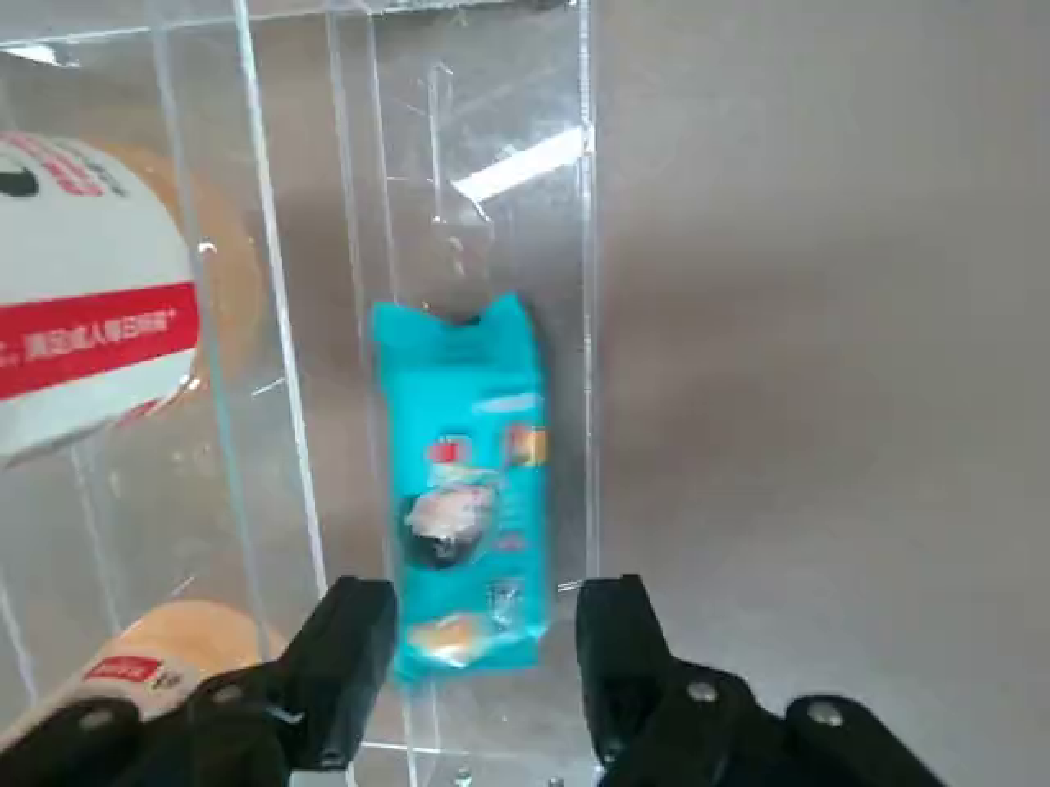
open gripper how much for the teal chip packet (cm)? Roughly is fine.
Approximately 5 centimeters
Give me a length estimate for the teal chip packet. Measure in cm. Roughly is fine.
Approximately 12 centimeters
Estimate how far from the lens the teal chip packet is. Measure in cm. Roughly is fine.
Approximately 18 centimeters
